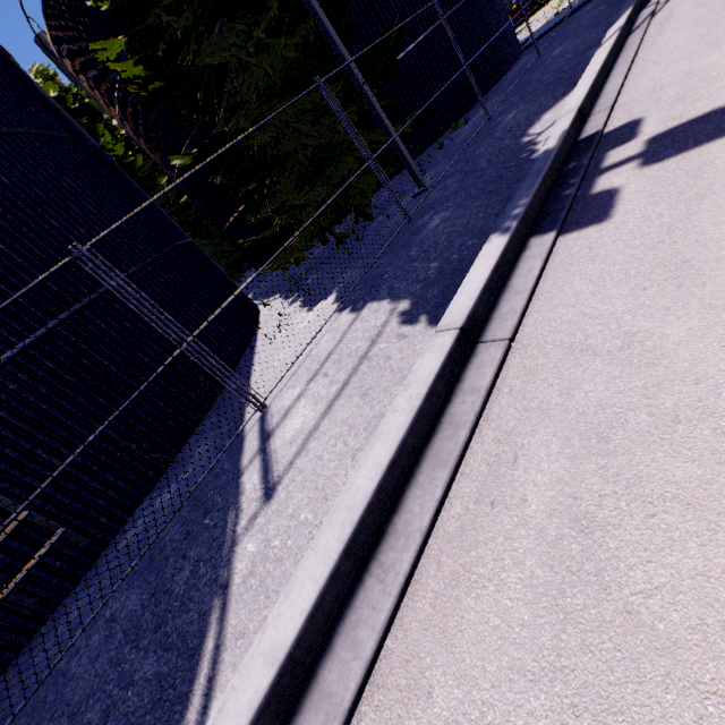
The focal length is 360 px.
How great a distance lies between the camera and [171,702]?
2994mm

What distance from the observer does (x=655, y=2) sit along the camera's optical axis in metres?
8.09

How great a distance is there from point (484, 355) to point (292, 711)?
112 inches

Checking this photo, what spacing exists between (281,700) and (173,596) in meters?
2.32

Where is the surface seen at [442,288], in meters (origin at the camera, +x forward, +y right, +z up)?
(5.30, 1.17, 1.09)

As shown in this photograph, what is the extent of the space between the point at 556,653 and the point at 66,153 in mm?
11322

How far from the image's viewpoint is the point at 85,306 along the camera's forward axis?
21.3 ft

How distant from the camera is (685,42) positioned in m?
5.59

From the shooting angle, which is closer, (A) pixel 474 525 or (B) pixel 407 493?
(A) pixel 474 525

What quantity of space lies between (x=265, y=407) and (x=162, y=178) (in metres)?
20.2

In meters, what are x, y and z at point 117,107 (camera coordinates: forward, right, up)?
(15.68, -10.61, 11.05)

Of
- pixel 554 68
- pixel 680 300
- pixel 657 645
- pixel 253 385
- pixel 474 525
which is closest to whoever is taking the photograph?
pixel 657 645

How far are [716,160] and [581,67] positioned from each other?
8.00 metres

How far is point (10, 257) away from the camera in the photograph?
19.3 ft

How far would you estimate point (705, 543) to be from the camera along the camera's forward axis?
157 cm

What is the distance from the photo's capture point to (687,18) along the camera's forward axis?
6.30 meters

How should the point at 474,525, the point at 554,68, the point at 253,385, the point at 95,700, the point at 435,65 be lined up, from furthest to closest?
1. the point at 435,65
2. the point at 554,68
3. the point at 253,385
4. the point at 95,700
5. the point at 474,525

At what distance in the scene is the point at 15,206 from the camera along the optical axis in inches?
247

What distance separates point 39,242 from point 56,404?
2.93 meters

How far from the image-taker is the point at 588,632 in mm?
1608

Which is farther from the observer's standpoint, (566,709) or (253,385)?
(253,385)

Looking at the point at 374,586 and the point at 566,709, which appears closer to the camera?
the point at 566,709

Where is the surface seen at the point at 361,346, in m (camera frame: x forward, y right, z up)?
(5.35, -0.01, 0.24)
